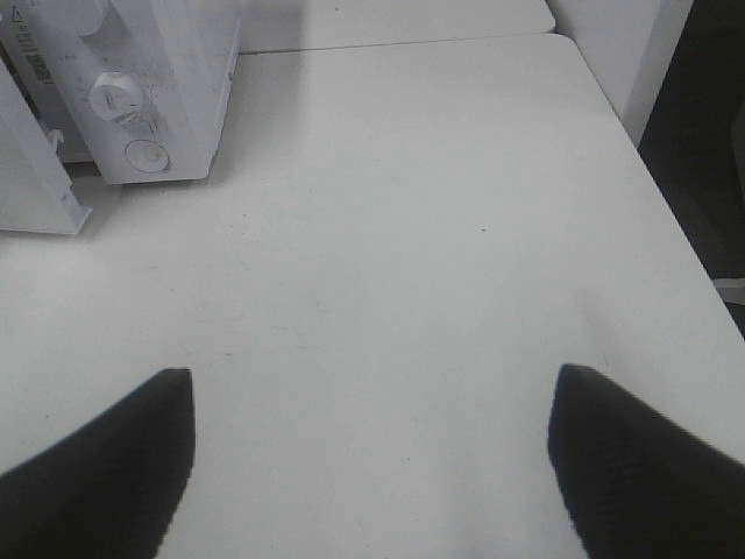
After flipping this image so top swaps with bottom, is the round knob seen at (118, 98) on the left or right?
left

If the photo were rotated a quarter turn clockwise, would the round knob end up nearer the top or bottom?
top

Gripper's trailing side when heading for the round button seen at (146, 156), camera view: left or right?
right

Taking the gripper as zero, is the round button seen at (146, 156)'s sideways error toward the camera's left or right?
left

